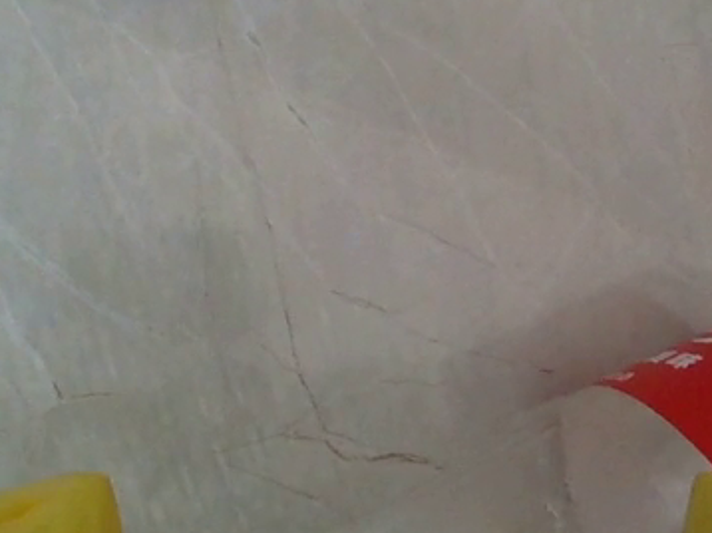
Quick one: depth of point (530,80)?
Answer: Approx. 6.0 inches.
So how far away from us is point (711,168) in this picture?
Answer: Approx. 6.4 inches.
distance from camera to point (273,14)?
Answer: Approx. 5.6 inches.
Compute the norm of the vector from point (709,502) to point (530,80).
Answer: Approx. 3.6 inches.
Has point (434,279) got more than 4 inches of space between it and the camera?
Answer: Yes.
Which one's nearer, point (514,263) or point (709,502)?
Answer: Point (709,502).
